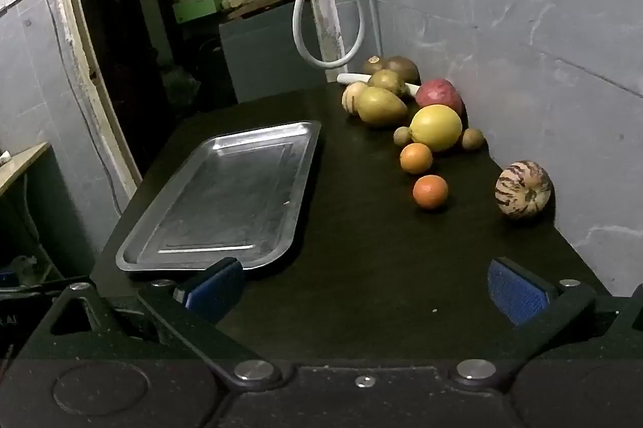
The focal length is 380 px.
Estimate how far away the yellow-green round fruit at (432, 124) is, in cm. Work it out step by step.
Real size ≈ 5.7 cm
Edges: (414, 115), (458, 138)
Apparent size = √((458 − 414)² + (138 − 115)²) = 50 px
Distance from the camera = focal length × real size / apparent size = 380 × 5.7 / 50 = 43.3 cm
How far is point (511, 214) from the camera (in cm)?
31.1
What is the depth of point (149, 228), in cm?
39.3
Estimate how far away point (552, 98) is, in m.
0.28
